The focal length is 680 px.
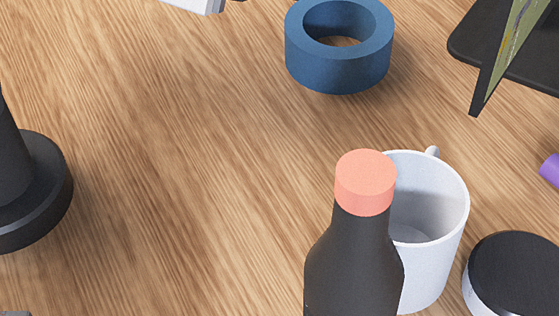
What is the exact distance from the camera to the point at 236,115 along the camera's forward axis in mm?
682

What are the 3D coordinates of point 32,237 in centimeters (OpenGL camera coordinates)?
(-20.9, -6.7, -57.7)

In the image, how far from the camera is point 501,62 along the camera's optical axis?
0.547 metres

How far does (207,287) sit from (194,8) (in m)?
0.230

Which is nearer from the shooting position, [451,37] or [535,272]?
[535,272]

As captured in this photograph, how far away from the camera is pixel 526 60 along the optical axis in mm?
713

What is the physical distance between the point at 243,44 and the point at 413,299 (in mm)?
360

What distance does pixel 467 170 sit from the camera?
630 millimetres

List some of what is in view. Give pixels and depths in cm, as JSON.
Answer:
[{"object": "can", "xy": [520, 284], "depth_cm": 51.2}, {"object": "bottle", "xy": [355, 254], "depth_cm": 36.2}]

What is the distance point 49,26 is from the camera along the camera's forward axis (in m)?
0.780

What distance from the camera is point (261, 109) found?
68.8 centimetres

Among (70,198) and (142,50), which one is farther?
(142,50)

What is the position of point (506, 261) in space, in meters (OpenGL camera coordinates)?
(0.176, -0.080, -0.525)

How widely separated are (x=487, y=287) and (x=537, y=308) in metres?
0.038

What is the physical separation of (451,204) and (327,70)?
0.214 metres

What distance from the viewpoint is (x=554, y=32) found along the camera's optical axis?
74.0 centimetres

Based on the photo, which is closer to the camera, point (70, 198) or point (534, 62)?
point (70, 198)

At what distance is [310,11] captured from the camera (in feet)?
2.356
